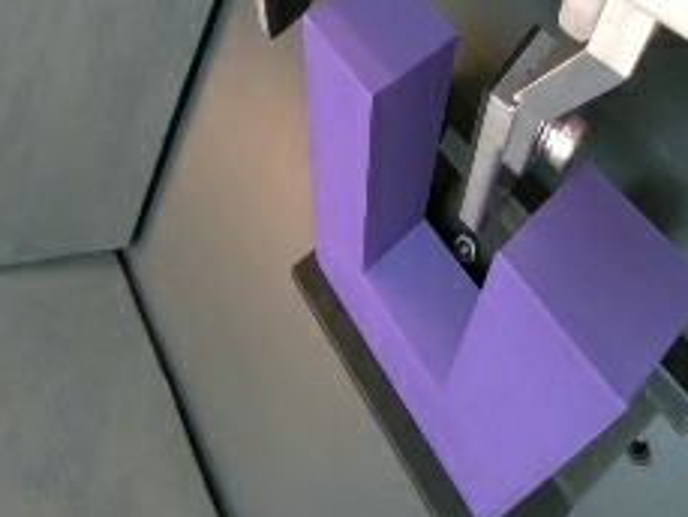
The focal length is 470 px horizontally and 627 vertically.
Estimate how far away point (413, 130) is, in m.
0.134
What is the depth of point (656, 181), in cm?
15.6
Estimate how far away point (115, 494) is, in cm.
28.7
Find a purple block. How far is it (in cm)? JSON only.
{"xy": [506, 383], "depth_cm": 11.0}
